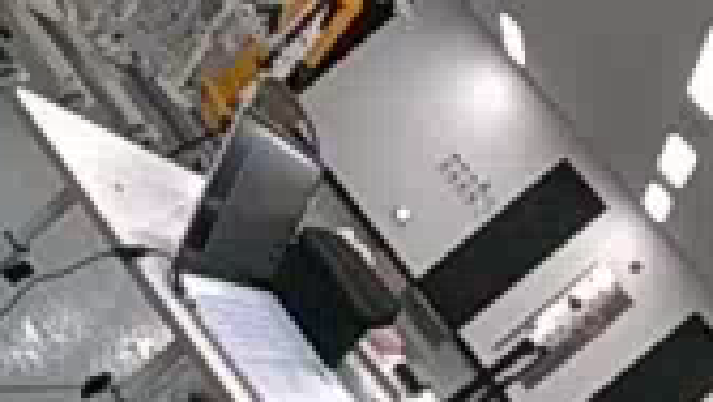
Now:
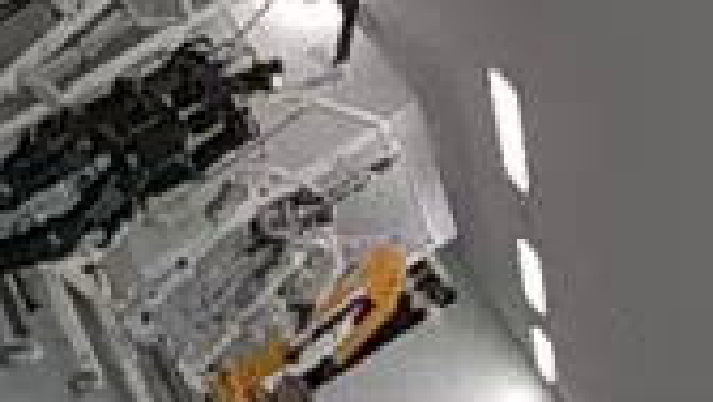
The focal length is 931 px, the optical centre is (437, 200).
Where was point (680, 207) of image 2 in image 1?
out of view
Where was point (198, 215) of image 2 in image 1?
out of view
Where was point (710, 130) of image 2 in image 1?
out of view
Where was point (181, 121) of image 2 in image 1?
out of view
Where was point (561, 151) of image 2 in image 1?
out of view
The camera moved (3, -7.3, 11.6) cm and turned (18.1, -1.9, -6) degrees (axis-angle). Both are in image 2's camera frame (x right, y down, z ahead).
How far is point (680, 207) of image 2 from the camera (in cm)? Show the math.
Same point in image 1: out of view, so can't triangulate
Estimated depth ≈ 443.5 cm
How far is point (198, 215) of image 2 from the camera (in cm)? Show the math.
Same point in image 1: out of view, so can't triangulate
Estimated depth ≈ 531.3 cm
